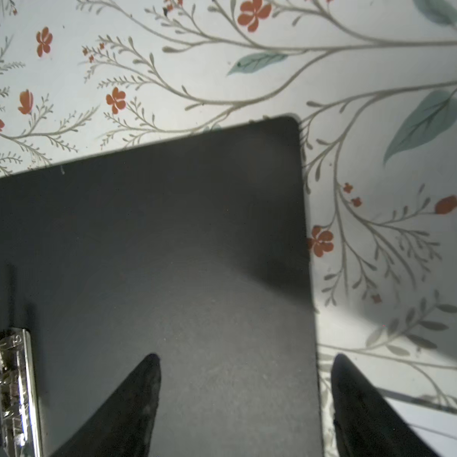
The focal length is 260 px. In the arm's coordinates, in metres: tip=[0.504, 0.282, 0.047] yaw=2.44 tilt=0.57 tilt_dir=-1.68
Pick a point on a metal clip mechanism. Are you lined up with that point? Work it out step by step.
Metal clip mechanism: at (4, 365)
Spot straight below the gripper: (267, 331)
Offset right in the picture ≈ -0.194 m
Offset up in the picture ≈ -0.046 m
Picture right, in the arm's axes = (cos(yaw), sin(yaw)) = (cos(2.44), sin(2.44)) = (-0.764, 0.645)
Picture up, in the arm's axes = (-sin(yaw), cos(yaw)) = (-0.645, -0.764)
Move = offset right · picture right + offset up · picture up = -0.194 · (-0.764, 0.645) + (-0.046) · (-0.645, -0.764) = (0.178, -0.090) m
Target = tip + move = (0.504, 0.282) + (0.178, -0.090) = (0.682, 0.192) m
Distance to move = √(0.178² + (-0.090)²) = 0.199 m
Lined up (within 0.02 m)? 0.199 ≥ 0.02, so no
